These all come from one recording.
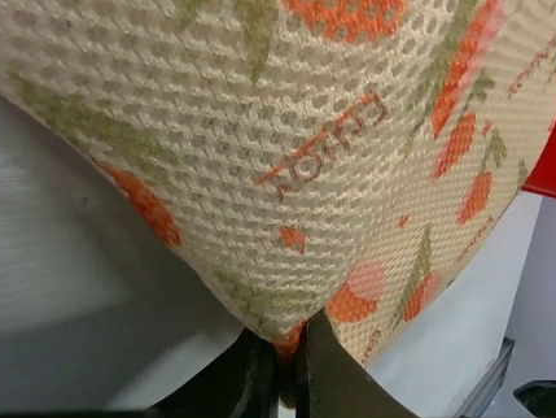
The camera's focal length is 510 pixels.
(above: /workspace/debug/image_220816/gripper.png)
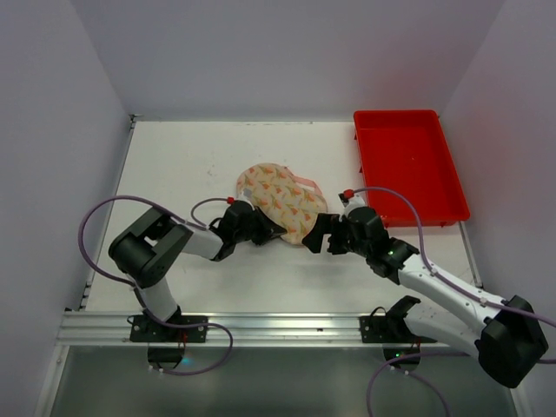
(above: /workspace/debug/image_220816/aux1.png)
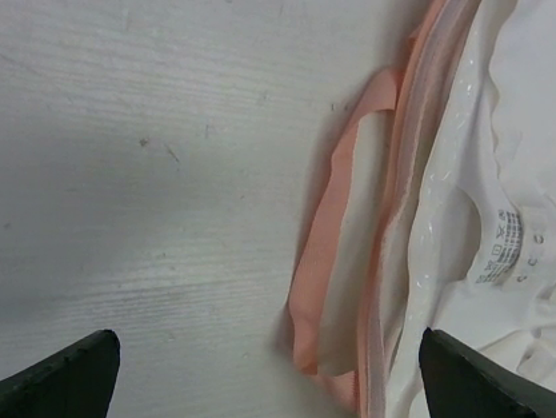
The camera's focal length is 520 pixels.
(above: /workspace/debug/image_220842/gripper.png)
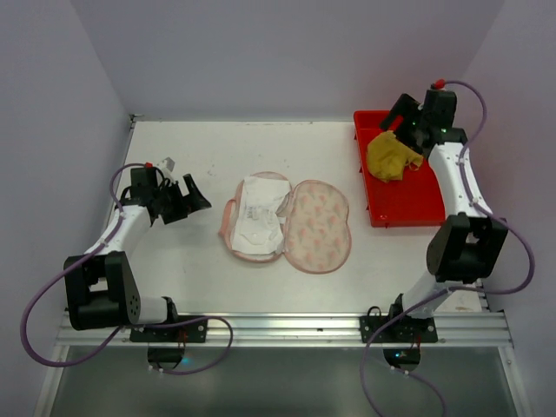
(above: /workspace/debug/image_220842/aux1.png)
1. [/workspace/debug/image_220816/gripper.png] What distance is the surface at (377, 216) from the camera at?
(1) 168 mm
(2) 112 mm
(2)
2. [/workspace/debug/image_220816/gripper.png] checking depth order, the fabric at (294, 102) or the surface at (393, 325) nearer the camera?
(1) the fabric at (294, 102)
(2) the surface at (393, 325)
(1)
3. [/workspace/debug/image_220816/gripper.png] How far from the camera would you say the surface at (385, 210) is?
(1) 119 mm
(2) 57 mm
(1)
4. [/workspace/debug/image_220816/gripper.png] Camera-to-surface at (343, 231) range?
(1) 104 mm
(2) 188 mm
(1)
